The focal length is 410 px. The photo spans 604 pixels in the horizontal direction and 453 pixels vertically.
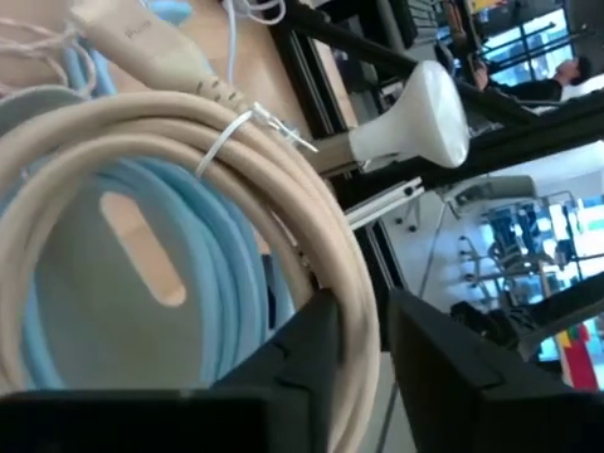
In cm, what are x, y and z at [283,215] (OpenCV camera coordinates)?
(-0.5, -0.3, 10.7)

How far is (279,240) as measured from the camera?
0.108 meters

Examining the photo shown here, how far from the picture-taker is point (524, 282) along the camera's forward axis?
435.7 cm

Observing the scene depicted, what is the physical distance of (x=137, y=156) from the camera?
10.8 cm

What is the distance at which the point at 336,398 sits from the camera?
0.103 m

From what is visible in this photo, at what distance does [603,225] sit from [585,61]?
1.909m

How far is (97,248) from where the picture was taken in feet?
0.689

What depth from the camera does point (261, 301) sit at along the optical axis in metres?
0.135

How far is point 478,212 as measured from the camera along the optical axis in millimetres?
4542

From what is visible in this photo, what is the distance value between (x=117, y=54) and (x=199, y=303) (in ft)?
0.264

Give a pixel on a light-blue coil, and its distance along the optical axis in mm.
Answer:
(212, 264), 132 mm

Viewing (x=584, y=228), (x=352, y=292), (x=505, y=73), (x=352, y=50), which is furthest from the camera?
(x=584, y=228)

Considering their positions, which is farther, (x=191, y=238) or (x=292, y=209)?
(x=191, y=238)

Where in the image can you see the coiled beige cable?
[156,139]

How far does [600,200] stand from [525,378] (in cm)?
507.3

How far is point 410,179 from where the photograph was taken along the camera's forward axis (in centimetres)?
48.0

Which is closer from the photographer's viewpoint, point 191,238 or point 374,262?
point 191,238

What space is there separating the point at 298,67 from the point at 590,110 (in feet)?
1.013

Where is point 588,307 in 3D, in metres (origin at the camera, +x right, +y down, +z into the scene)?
(0.367, 0.104, 0.498)
